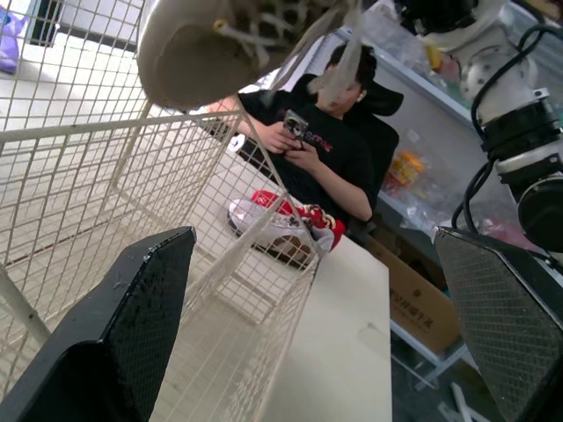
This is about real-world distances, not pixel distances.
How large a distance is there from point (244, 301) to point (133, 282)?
0.355 meters

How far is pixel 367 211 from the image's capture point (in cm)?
113.1

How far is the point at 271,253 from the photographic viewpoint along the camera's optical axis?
519mm

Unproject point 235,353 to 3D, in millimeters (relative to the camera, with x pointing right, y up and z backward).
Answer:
(-46, -144, -339)

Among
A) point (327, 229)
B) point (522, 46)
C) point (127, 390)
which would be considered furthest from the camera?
point (327, 229)

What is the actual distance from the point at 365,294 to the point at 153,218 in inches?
15.20

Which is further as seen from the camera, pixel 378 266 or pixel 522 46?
pixel 378 266

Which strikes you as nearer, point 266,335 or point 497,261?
point 497,261

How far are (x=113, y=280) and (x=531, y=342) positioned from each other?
79mm

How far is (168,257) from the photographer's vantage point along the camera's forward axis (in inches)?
3.20

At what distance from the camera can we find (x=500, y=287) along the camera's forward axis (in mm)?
70

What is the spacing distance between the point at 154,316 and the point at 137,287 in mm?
10

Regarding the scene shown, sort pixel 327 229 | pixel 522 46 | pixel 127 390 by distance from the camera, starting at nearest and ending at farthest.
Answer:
pixel 127 390 < pixel 522 46 < pixel 327 229

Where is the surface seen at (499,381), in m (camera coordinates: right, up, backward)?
(0.046, -0.036, -0.071)

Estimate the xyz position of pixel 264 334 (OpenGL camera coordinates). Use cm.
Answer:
(-1.9, -14.0, -38.2)

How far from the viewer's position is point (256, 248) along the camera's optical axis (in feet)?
1.679

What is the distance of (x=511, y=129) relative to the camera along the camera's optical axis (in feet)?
1.091

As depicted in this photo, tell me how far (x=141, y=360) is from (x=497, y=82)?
38.6 cm

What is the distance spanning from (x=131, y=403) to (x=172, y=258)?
0.032 meters

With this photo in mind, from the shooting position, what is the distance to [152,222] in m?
0.382

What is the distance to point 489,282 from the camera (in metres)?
0.074

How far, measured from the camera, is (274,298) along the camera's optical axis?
443 millimetres

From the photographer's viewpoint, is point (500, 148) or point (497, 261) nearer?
point (497, 261)
